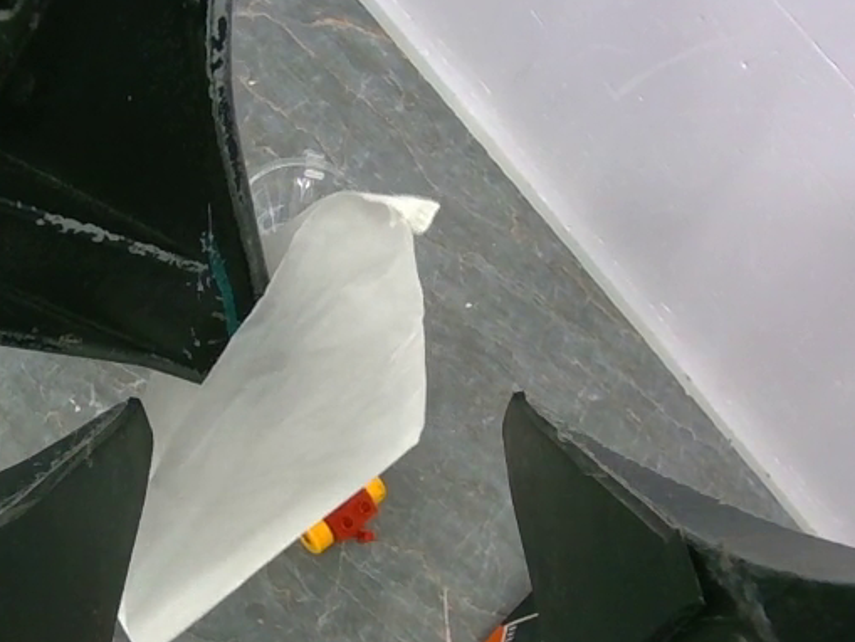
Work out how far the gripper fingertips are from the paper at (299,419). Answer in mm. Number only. 19
